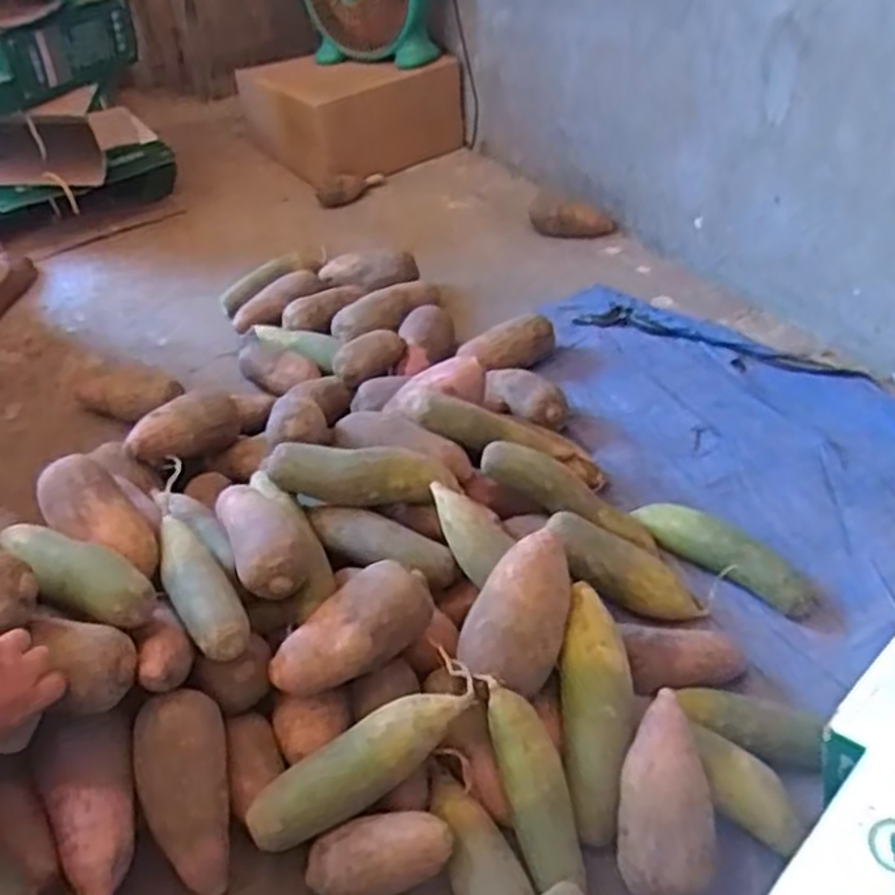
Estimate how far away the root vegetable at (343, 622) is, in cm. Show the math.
Opposite edges: (277, 690), (421, 574)
True size ≈ 16.5 cm
Apparent size = √((421 − 277)² + (690 − 574)²) = 185 px
Focal length ≈ 870 px
Distance = focal length × true size ÷ apparent size = 870 × 16.5 ÷ 185 = 77.6 cm
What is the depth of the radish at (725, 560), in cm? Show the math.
Opposite edges: (637, 508), (817, 607)
True size ≈ 21.5 cm
Apparent size = √((817 − 637)² + (607 − 508)²) = 205 px
Distance = focal length × true size ÷ apparent size = 870 × 21.5 ÷ 205 = 91.2 cm
